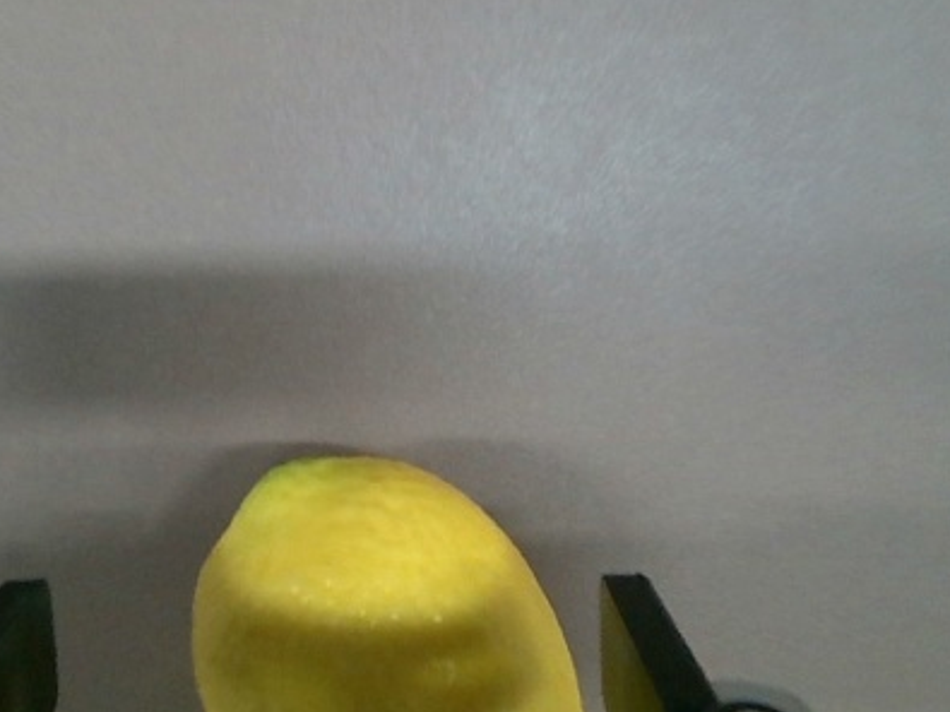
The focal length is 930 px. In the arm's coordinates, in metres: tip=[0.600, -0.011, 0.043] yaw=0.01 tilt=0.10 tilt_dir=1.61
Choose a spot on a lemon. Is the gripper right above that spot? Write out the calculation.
Lemon: pixel (381, 660)
Going straight down, the gripper lands at: (329, 592)
Offset right in the image ≈ 0.009 m
Offset up in the image ≈ -0.008 m
Image right, in the arm's axes = (cos(yaw), sin(yaw)) = (cos(0.01), sin(0.01)) = (1.000, 0.010)
Image up, in the arm's axes = (-sin(yaw), cos(yaw)) = (-0.010, 1.000)
Move = offset right × image right + offset up × image up = 0.009 × (1.000, 0.010) + (-0.008) × (-0.010, 1.000) = (0.009, -0.008) m
Target = tip + move = (0.600, -0.011) + (0.009, -0.008) = (0.609, -0.019) m
Distance to move = √(0.009² + (-0.008)²) = 0.012 m
Lined up (within 0.02 m)? 0.012 < 0.02, so yes
